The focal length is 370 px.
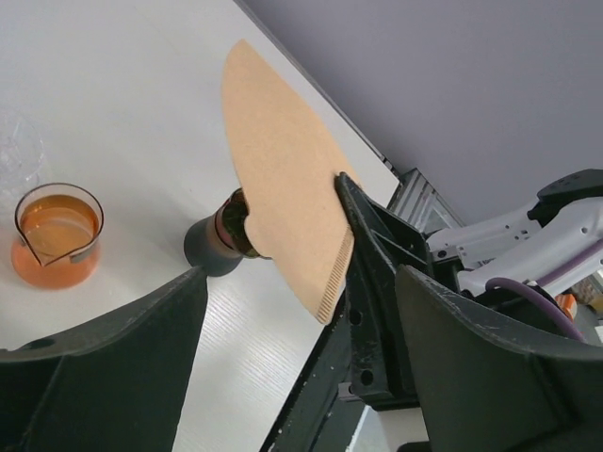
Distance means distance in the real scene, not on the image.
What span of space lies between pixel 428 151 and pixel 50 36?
0.77m

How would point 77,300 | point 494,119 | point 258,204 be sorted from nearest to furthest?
point 258,204
point 77,300
point 494,119

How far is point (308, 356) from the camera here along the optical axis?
59.8 cm

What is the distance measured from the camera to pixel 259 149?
173 mm

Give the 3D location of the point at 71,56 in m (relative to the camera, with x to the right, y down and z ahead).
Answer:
(-0.345, -0.254, 0.538)

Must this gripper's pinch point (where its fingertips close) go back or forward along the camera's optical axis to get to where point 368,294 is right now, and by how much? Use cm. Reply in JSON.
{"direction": "forward", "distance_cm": 6.0}

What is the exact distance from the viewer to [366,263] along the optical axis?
0.21m

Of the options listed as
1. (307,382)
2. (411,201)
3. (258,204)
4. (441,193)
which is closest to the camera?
(258,204)

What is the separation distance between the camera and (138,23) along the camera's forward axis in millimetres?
624

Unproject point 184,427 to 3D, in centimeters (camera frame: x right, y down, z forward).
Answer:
(-15.2, 25.1, 46.0)

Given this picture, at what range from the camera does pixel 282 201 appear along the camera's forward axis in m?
0.17

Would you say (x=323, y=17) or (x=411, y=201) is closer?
(x=323, y=17)

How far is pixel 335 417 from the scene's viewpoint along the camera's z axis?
580 mm

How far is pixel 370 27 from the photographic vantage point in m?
0.77

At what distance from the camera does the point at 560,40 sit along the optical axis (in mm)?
636

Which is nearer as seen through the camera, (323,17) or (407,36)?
(407,36)

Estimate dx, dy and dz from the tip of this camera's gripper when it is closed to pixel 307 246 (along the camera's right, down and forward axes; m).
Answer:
(0.003, -0.009, 0.029)

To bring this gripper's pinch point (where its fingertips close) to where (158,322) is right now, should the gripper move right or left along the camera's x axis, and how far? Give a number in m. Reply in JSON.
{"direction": "left", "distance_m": 0.037}

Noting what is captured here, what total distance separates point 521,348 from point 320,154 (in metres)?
0.16

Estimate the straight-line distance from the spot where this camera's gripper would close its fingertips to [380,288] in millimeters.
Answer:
74

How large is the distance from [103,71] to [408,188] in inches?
26.50

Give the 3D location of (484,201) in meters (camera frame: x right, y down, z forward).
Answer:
(0.449, -0.067, 0.914)

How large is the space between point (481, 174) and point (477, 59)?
0.27 meters

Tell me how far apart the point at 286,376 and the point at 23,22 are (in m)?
0.64

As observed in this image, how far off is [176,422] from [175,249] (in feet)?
1.45

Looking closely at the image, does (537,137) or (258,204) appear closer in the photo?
(258,204)

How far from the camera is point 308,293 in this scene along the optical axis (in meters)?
0.17
